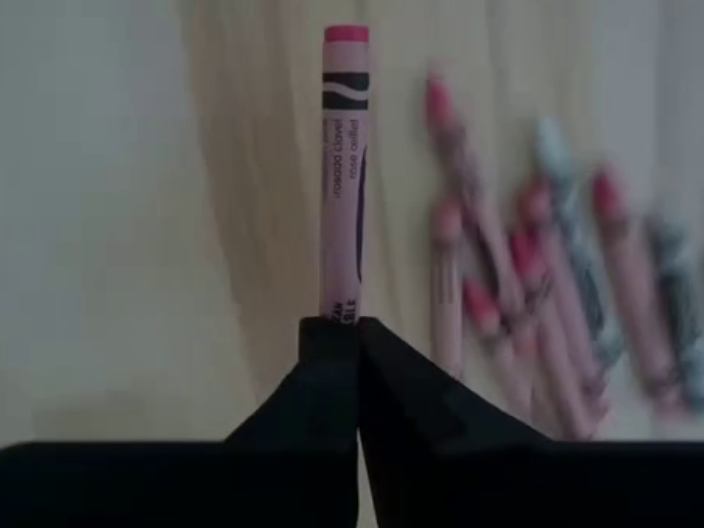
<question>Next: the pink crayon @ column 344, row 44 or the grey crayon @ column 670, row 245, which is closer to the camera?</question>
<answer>pink crayon</answer>
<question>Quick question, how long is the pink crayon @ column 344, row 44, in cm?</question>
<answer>5.5</answer>
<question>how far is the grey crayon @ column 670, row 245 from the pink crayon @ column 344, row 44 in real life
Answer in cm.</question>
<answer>14.6</answer>
